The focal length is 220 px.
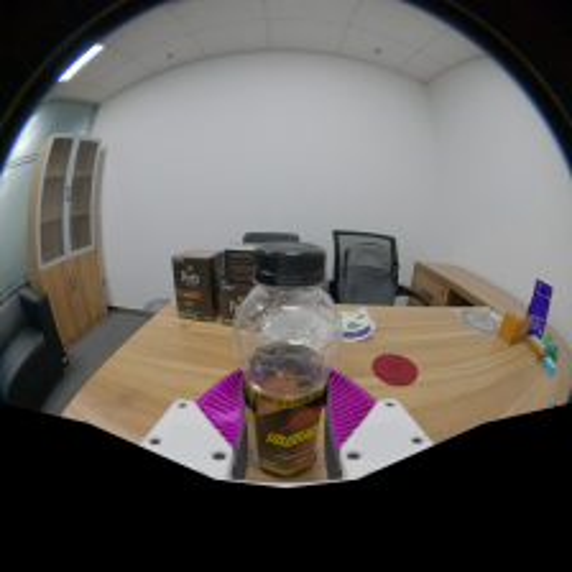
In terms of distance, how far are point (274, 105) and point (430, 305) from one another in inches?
70.57

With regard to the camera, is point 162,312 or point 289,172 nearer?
point 162,312

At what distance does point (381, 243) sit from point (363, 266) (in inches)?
10.96

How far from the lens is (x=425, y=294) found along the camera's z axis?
46.92 inches

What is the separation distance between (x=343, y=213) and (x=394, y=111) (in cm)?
110.0

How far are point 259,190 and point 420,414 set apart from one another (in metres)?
1.630

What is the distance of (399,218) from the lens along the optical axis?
1573 millimetres

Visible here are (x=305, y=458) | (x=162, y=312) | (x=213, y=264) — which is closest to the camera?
(x=305, y=458)

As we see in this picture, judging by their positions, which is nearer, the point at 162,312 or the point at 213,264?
the point at 213,264

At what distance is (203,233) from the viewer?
5.421ft

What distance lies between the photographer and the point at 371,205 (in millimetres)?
1554

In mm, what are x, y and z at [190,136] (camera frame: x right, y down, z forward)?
(-793, -1209, 1386)

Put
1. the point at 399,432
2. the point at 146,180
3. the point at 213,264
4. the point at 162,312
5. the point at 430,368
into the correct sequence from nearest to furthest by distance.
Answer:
the point at 399,432
the point at 430,368
the point at 213,264
the point at 162,312
the point at 146,180

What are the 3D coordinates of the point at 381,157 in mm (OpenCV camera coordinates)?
(737, -998, 1419)

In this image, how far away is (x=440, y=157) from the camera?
1.359 metres

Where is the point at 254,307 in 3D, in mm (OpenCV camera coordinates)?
(-16, 11, 105)

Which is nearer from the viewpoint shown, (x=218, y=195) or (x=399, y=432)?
(x=399, y=432)

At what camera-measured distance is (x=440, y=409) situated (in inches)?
9.25

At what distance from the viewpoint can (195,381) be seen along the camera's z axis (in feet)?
0.982

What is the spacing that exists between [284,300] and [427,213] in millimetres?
1961

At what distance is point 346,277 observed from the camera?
1.180 m

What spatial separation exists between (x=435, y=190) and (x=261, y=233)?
151.7 cm

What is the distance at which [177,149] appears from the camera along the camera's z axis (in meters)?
1.418
